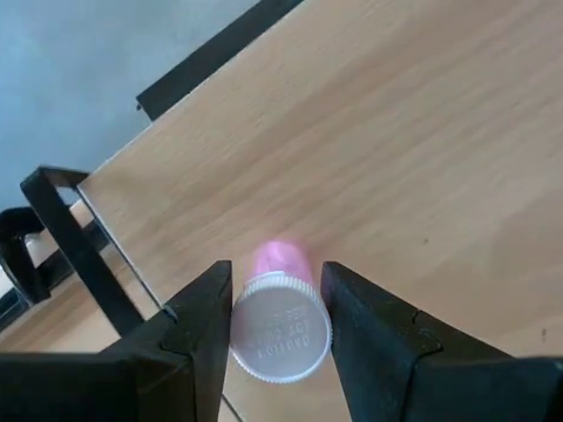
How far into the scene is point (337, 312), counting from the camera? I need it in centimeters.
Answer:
9.5
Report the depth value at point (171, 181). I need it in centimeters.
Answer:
15.8
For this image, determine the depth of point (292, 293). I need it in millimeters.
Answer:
93
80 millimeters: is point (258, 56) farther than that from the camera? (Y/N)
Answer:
Y
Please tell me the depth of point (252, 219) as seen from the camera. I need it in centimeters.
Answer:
15.6
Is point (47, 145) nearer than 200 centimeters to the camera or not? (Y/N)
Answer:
Y
